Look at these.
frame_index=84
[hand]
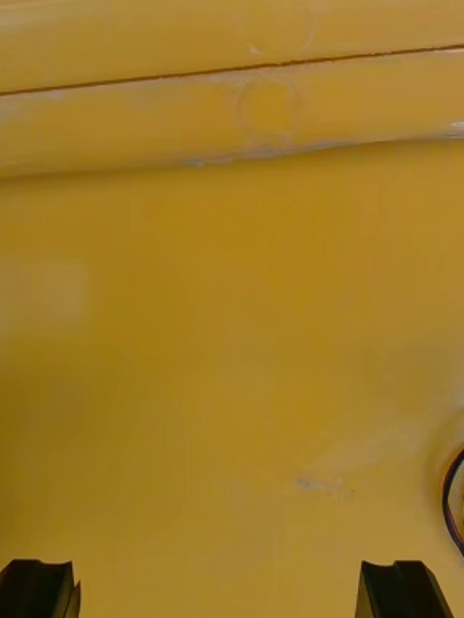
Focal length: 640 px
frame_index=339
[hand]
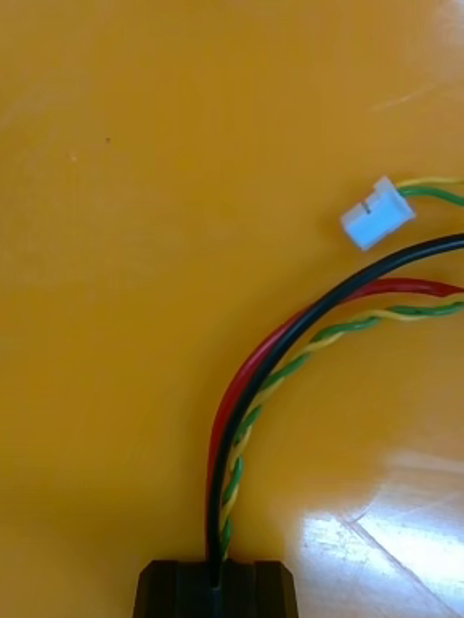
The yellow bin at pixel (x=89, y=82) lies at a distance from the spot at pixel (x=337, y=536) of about 7.7 centimeters.
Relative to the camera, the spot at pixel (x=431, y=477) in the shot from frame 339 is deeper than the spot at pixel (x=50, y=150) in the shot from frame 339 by 2.2 centimeters.
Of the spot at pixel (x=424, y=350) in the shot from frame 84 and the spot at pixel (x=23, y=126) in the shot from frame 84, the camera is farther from the spot at pixel (x=424, y=350) in the shot from frame 84.
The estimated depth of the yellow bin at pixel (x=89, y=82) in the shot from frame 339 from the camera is 7.5 centimeters.
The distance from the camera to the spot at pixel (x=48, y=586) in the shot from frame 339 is 10.2 centimeters.
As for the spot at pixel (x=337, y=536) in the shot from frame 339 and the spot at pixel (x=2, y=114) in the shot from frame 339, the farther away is the spot at pixel (x=337, y=536) in the shot from frame 339.
